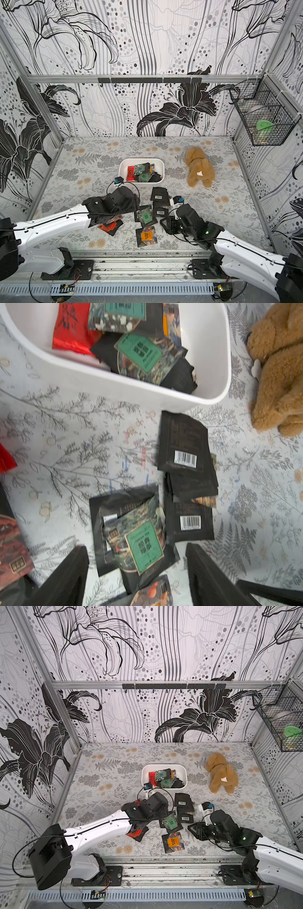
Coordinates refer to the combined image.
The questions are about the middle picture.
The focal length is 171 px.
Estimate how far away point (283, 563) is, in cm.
31.7
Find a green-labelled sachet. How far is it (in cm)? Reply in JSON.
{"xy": [144, 547], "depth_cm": 20.7}
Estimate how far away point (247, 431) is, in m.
0.321
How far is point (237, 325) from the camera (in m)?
0.344
